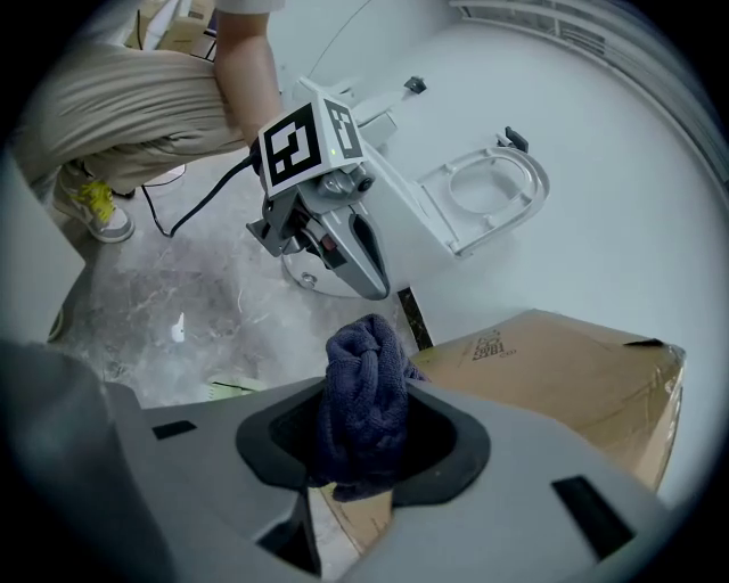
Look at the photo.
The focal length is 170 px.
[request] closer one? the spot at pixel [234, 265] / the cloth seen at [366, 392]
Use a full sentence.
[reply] Between the spot at pixel [234, 265] and the cloth seen at [366, 392], the one more in the foreground is the cloth seen at [366, 392].
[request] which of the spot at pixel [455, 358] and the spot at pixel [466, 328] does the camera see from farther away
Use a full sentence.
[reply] Of the spot at pixel [455, 358] and the spot at pixel [466, 328], the one farther from the camera is the spot at pixel [466, 328].
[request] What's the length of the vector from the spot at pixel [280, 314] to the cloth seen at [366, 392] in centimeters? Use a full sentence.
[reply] The 3D distance between the spot at pixel [280, 314] and the cloth seen at [366, 392] comes to 45.6 cm.
